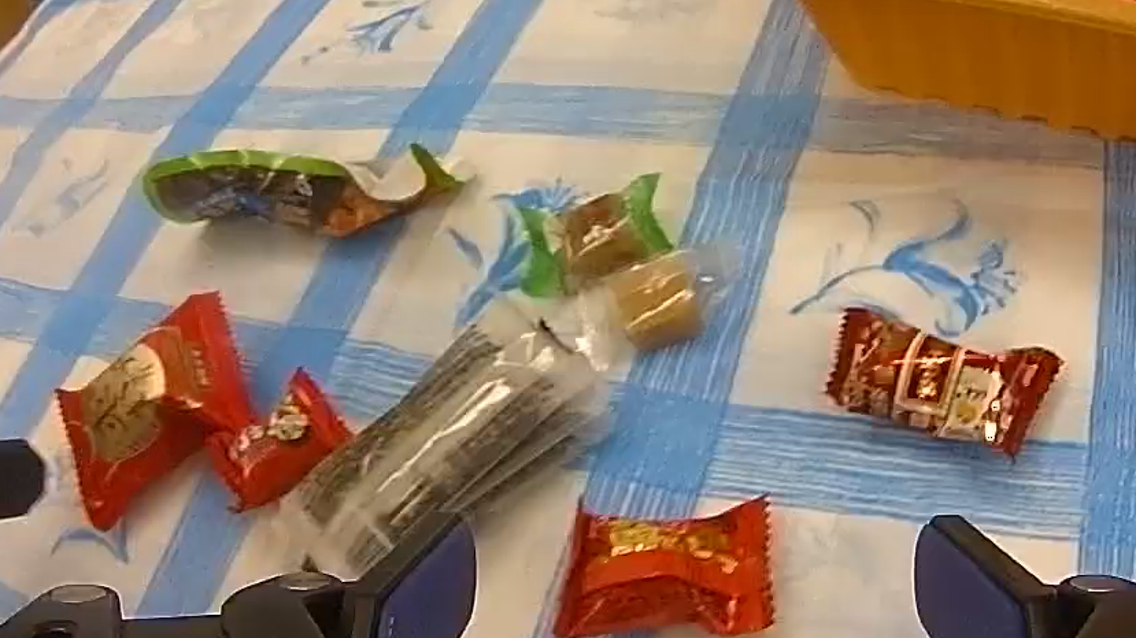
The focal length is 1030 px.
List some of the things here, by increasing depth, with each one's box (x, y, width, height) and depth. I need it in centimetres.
- dark red candy bar: [826, 308, 236, 151]; 23.4 cm
- clear plastic snack packet: [278, 300, 328, 280]; 24.6 cm
- red candy packet: [208, 371, 144, 141]; 25.5 cm
- red candy packet: [56, 293, 195, 238]; 26.4 cm
- clear plastic snack packet: [562, 244, 177, 128]; 26.8 cm
- green snack packet: [522, 174, 152, 124]; 28.5 cm
- green snack packet: [143, 145, 319, 93]; 31.3 cm

